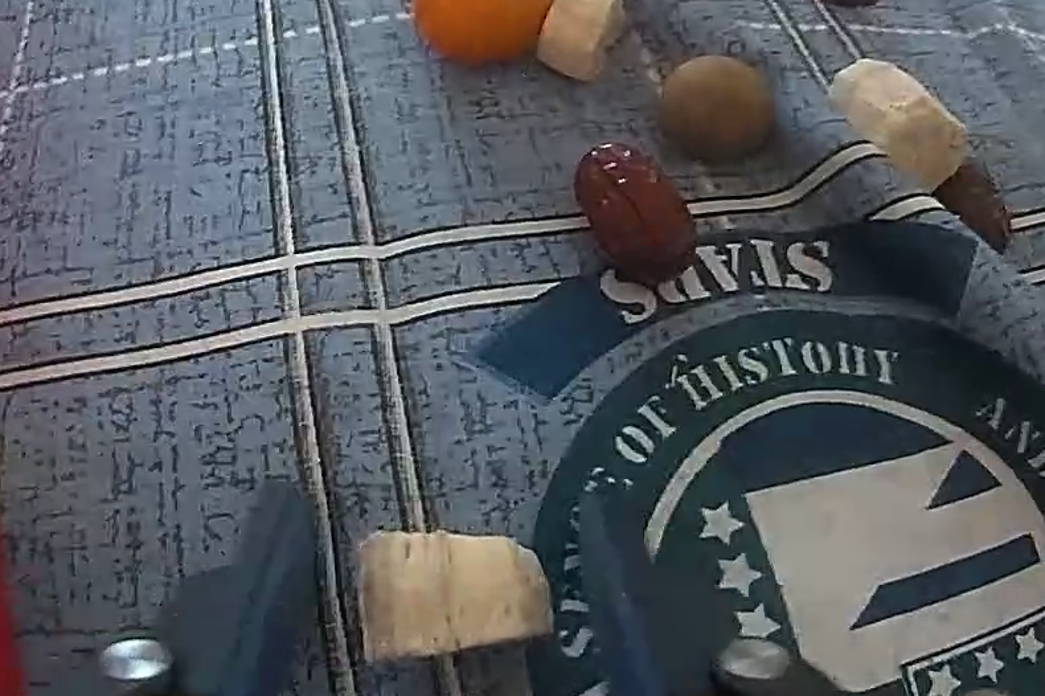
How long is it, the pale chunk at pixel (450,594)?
~2.5 centimeters

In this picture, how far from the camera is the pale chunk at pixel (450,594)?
~10.2 centimeters

